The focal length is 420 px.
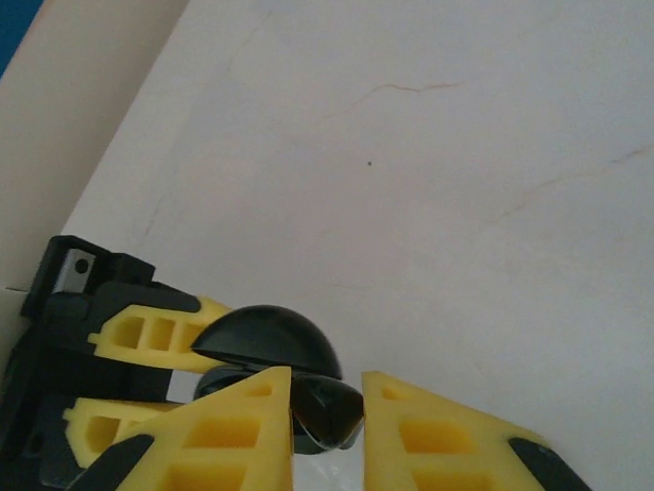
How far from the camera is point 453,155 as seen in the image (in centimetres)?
28.5

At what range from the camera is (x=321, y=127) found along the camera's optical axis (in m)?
0.36

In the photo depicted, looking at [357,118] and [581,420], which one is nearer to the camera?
[581,420]

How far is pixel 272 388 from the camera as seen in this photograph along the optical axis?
8.2 centimetres

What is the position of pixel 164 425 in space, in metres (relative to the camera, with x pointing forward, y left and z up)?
(0.067, 0.026, -0.029)

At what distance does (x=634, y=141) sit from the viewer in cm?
22.7

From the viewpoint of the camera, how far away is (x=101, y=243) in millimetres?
511

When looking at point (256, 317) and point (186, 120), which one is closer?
point (256, 317)

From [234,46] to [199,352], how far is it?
453mm

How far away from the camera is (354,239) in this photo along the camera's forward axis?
308mm

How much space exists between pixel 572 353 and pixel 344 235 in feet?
0.54

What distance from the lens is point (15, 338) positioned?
154 mm

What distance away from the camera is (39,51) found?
549mm

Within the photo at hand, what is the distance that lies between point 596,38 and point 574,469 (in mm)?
246

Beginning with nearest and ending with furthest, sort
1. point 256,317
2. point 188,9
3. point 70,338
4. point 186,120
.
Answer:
1. point 256,317
2. point 70,338
3. point 186,120
4. point 188,9

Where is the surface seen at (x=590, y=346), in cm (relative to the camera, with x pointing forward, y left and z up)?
(21.0, -13.3, -5.1)

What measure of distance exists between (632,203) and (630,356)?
7.9cm

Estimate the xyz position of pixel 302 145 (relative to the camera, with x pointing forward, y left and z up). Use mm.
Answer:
(369, 22, 89)

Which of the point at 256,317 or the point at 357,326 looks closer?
the point at 256,317

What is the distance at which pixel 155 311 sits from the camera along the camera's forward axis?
0.14 m

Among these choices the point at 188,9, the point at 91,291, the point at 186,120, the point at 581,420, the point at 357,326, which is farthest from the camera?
the point at 188,9

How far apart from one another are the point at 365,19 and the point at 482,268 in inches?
10.15

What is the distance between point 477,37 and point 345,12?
0.15 metres
